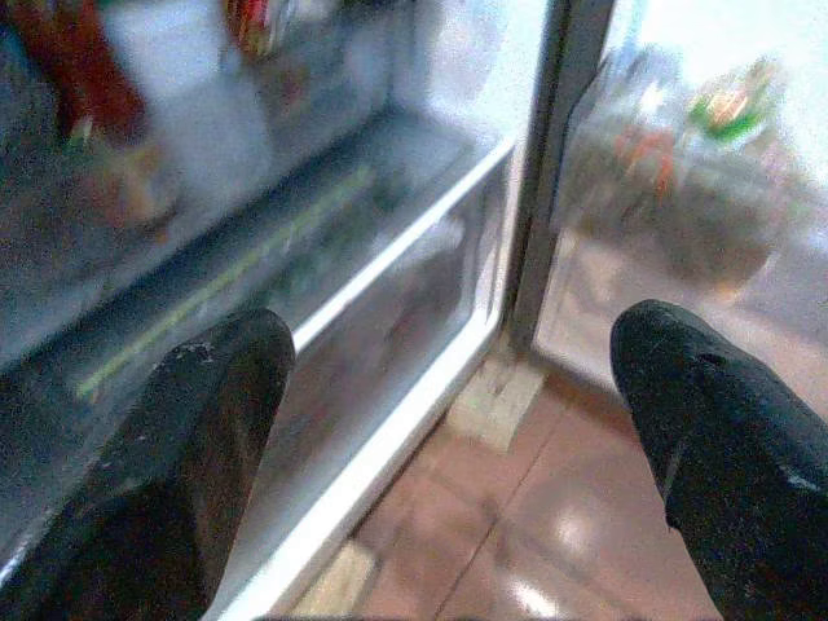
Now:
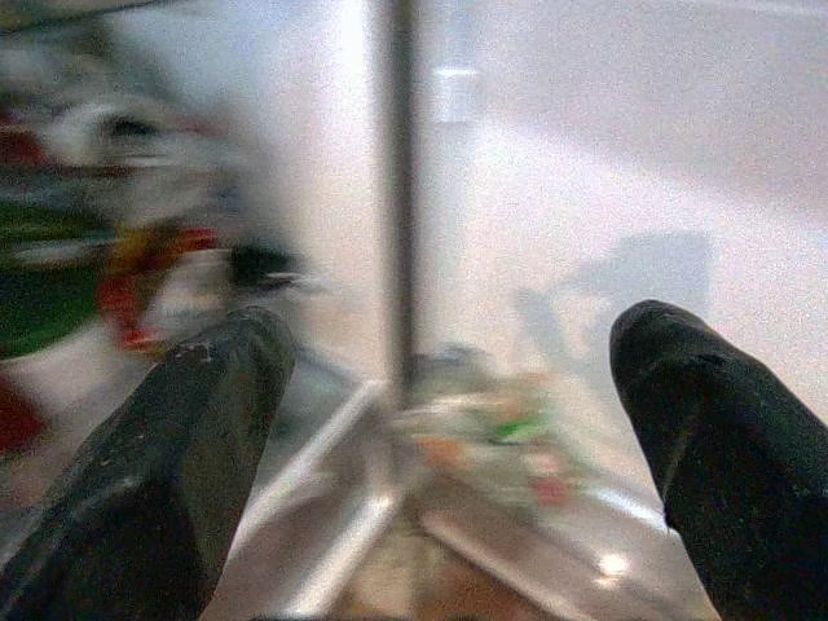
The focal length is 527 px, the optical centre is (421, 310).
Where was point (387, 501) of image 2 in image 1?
[494, 317]
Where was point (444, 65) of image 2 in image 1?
out of view
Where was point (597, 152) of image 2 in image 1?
out of view
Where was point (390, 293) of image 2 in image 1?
out of view
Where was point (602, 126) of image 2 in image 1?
out of view
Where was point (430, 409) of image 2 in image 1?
[627, 102]
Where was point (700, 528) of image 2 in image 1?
on the gripper
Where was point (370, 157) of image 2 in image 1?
out of view
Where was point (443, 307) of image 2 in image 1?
out of view
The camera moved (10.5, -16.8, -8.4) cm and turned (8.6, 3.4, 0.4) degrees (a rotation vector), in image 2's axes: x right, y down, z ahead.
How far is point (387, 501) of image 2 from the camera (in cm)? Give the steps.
In image 1: (494, 317)
Lens distortion: small
Corrected for the turn = (494, 317) rotated by (-8.6, -3.4, -0.4) degrees = (463, 396)
Shift in y = 396 - 501 = -105 px
Pixels from centre = 396 - 310 = 86 px
Depth = (focal length * move down - pixels from centre * move ahead) / shift = (527 * (-16.8) - 86 * (-8.4)) / (-105) = (-8853.6 - (-722.4)) / (-105) = -8131.2 / (-105) = 77.4 cm
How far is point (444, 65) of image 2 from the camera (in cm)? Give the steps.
In image 1: out of view, so can't triangulate
Depth by eye: about 32.9 cm
